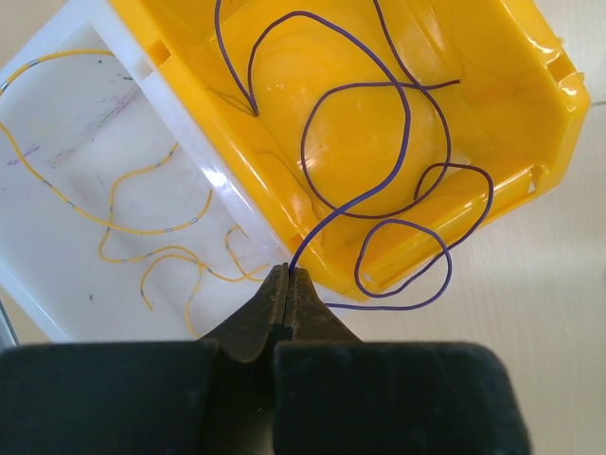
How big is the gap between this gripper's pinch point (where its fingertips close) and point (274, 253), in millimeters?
11

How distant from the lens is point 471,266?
0.22 m

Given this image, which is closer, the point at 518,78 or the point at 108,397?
the point at 108,397

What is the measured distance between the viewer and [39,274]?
0.595ft

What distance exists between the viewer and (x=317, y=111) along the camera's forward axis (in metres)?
0.21

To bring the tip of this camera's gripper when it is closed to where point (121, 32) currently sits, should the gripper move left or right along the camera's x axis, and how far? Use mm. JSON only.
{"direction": "left", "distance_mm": 62}

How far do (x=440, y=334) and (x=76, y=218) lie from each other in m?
0.24

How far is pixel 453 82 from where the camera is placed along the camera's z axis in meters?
0.20

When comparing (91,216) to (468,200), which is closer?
(468,200)

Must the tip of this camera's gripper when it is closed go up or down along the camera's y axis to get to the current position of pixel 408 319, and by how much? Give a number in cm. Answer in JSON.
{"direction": "down", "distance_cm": 3.9}

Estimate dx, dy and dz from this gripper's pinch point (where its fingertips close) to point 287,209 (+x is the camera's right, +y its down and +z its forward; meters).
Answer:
(-0.002, -0.026, 0.003)

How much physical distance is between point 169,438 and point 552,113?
0.16 meters

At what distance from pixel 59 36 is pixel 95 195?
115 mm

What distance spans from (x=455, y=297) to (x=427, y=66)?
0.446ft

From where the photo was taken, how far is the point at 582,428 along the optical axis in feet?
0.80

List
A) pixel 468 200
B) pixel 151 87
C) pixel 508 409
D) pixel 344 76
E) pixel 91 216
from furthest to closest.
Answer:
pixel 91 216, pixel 344 76, pixel 468 200, pixel 151 87, pixel 508 409

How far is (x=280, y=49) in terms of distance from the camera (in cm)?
20.1

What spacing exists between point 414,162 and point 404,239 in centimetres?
5.3

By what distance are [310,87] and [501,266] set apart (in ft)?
0.51

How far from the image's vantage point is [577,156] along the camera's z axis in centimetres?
20.3

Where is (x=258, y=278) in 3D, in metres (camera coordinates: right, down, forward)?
(-0.030, 0.029, 0.234)

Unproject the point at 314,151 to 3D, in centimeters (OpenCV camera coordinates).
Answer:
(0.5, -4.7, 21.3)

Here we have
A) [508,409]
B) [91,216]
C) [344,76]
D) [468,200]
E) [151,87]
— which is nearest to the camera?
[508,409]

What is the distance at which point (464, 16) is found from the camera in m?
0.14

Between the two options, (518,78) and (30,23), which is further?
(30,23)

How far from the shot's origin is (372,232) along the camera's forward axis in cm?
20.1

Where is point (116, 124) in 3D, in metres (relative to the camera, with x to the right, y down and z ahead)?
(-0.113, -0.065, 0.220)
